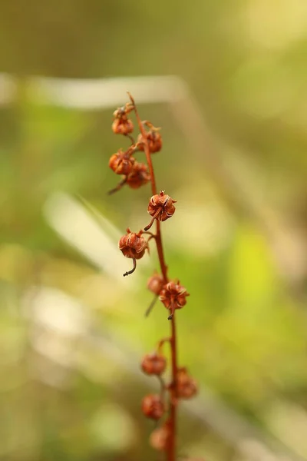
| estimated depth of the brown seed capsule at (x=160, y=207) | 0.164 metres |
| distance from camera to the flower stalk | 0.192 metres |
| depth at the spot at (x=142, y=174) | 0.185 metres |
| camera depth of the spot at (x=124, y=164) | 0.181 metres |
